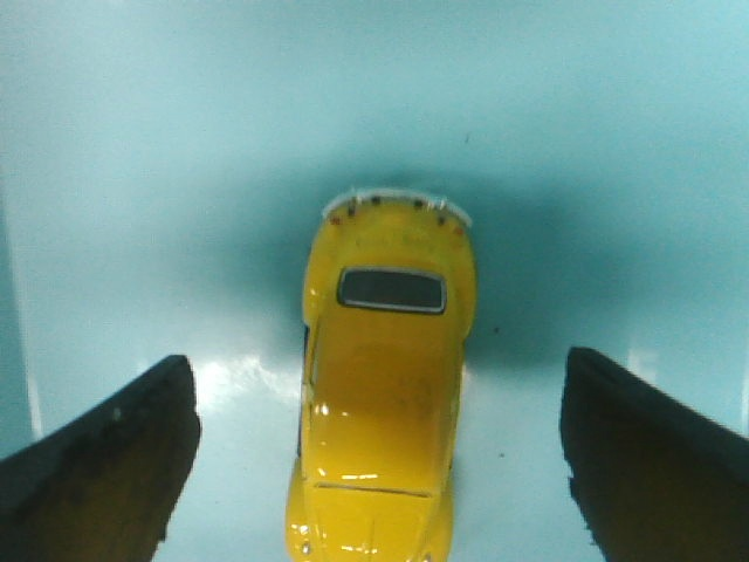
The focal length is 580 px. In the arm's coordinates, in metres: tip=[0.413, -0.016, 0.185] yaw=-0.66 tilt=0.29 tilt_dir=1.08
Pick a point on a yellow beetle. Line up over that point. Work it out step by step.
Yellow beetle: pixel (389, 305)
Spot straight below the gripper: (375, 390)
Gap right in the picture: about 0.002 m
Gap up in the picture: about 0.020 m
Picture right, in the arm's axes = (cos(yaw), sin(yaw)) = (cos(-0.66), sin(-0.66)) = (0.790, -0.613)
Picture up, in the arm's axes = (-sin(yaw), cos(yaw)) = (0.613, 0.790)
Move = gap right * picture right + gap up * picture up = 0.002 * (0.790, -0.613) + 0.020 * (0.613, 0.790) = (0.014, 0.015) m
Target = tip + move = (0.413, -0.016) + (0.014, 0.015) = (0.427, -0.001) m
Length of the move = sqrt(0.014^2 + 0.015^2) = 0.021 m
Lined up to begin with (within 0.02 m)? 0.021 >= 0.02, so no
